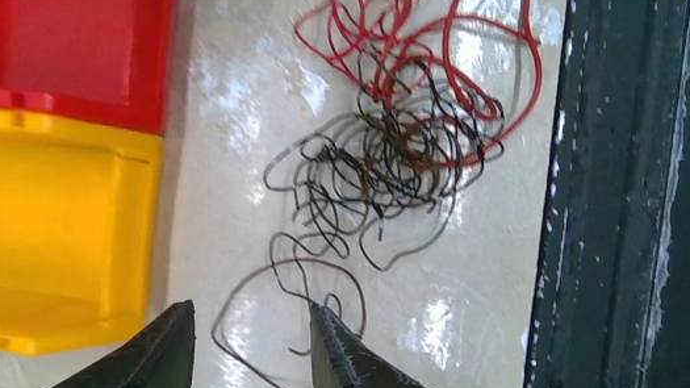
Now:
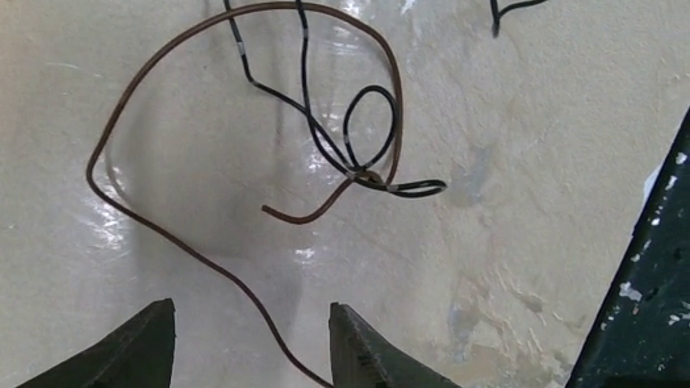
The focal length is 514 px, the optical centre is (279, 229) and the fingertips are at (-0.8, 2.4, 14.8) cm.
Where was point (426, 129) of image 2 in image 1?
[379, 311]
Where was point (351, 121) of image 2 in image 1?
[338, 308]
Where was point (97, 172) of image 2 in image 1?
[216, 334]
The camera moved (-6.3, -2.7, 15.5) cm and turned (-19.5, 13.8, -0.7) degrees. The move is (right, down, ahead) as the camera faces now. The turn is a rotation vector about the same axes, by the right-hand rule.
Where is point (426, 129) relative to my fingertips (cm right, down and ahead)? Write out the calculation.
Match in image 1: (379, 311)
Lens distortion: small
Corrected for the turn = (379, 311) rotated by (19.5, -13.8, 0.7) degrees = (253, 134)
Disparity in x = 253 - 426 = -173 px
Pixels from centre = 253 - 279 = -26 px
Depth = (focal length * move right - pixels from centre * move ahead) / disparity = (514 * (-6.3) - (-26) * 15.5) / (-173) = (-3238.2 - (-403)) / (-173) = -2835.2 / (-173) = 16.4 cm
Right of the camera = (x - centre x) * depth / focal length = (426 - 279) * 16.4 / 514 = 4.7 cm
Down from the camera = (y - centre y) * depth / focal length = (129 - 229) * 16.4 / 514 = -3.2 cm
Offset = (right, down, depth) - fingertips = (4.7, -3.2, 16.4) - (-0.8, 2.4, 14.8) = (5.5, -5.6, 1.6) cm
Would closing now pinch that exact spot? no
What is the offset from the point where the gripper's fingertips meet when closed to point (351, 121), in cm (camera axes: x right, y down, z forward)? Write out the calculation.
Match in image 1: (338, 308)
Lens distortion: small
Corrected for the turn = (338, 308) rotated by (19.5, -13.8, 0.7) degrees = (212, 130)
Disparity in x = 212 - 351 = -139 px
Pixels from centre = 212 - 279 = -67 px
Depth = (focal length * move right - pixels from centre * move ahead) / disparity = (514 * (-6.3) - (-67) * 15.5) / (-139) = (-3238.2 - (-1038.5)) / (-139) = -2199.7 / (-139) = 15.8 cm
Right of the camera = (x - centre x) * depth / focal length = (351 - 279) * 15.8 / 514 = 2.2 cm
Down from the camera = (y - centre y) * depth / focal length = (121 - 229) * 15.8 / 514 = -3.3 cm
Offset = (right, down, depth) - fingertips = (2.2, -3.3, 15.8) - (-0.8, 2.4, 14.8) = (3.0, -5.7, 1.0) cm
Would closing now pinch that exact spot? no
